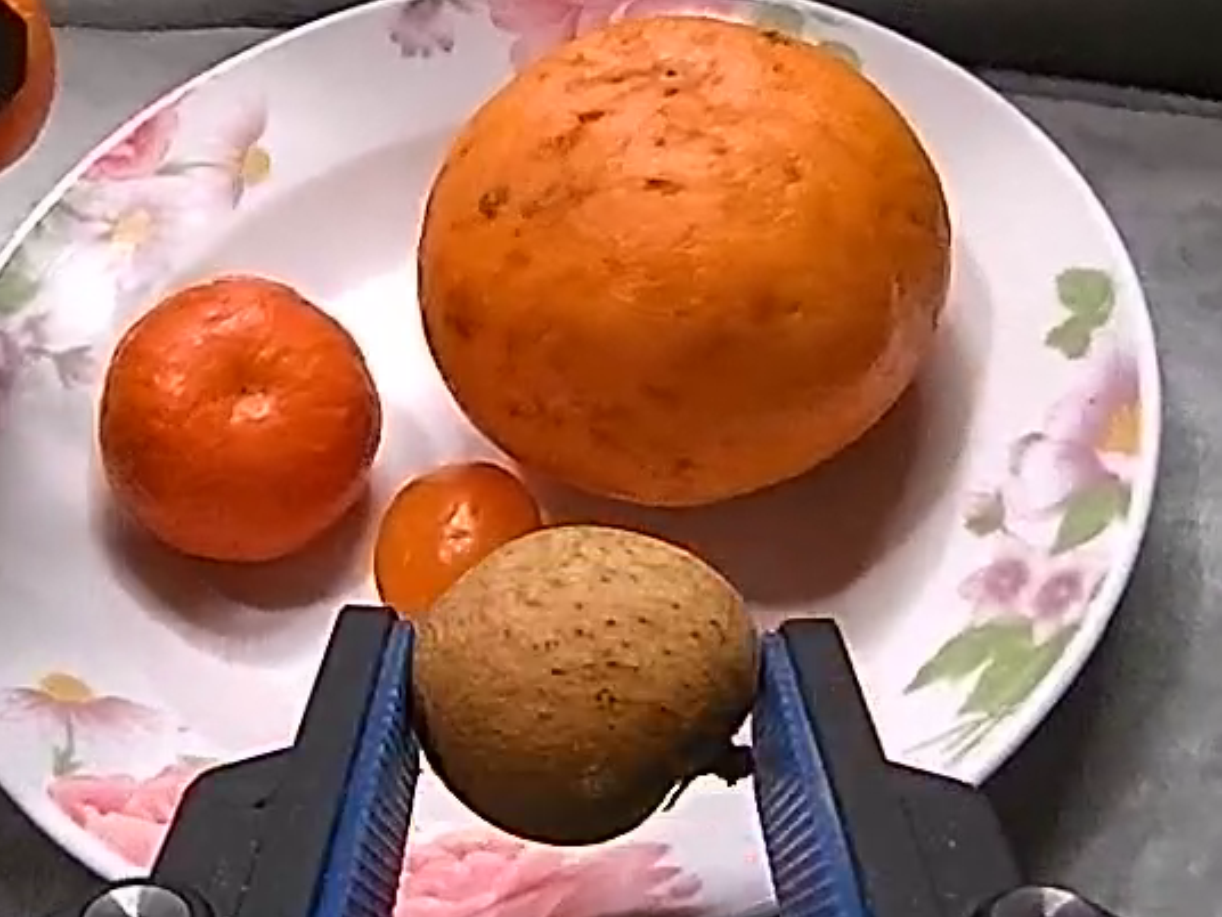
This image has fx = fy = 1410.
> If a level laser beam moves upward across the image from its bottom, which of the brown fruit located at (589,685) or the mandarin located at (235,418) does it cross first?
the brown fruit
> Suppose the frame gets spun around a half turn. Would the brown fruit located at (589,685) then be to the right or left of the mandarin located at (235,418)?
left
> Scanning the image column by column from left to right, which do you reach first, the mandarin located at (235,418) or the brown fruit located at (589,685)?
the mandarin
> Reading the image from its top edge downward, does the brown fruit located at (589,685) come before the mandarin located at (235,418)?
no
